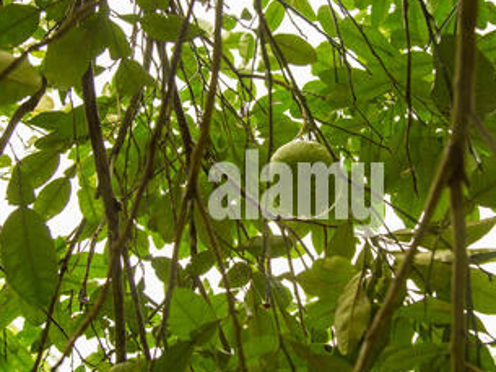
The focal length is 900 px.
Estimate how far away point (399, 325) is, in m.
1.06
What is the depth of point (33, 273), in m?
0.98
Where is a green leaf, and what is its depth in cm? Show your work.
Pixel: (30, 257)
Edges: (20, 208), (41, 307)
Size in pixels = √((41 − 20)² + (307 − 208)²) = 101 px
Real size ≈ 11.1 cm
Distance from the camera = focal length × real size ÷ size in pixels = 900 × 11.1 ÷ 101 = 98.9 cm
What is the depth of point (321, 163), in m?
1.04
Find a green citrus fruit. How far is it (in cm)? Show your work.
Pixel: (293, 163)
Edges: (300, 140), (313, 216)
Size in pixels = √((313 − 300)² + (216 − 140)²) = 77 px
Real size ≈ 9.0 cm
Distance from the camera = focal length × real size ÷ size in pixels = 900 × 9.0 ÷ 77 = 105.2 cm
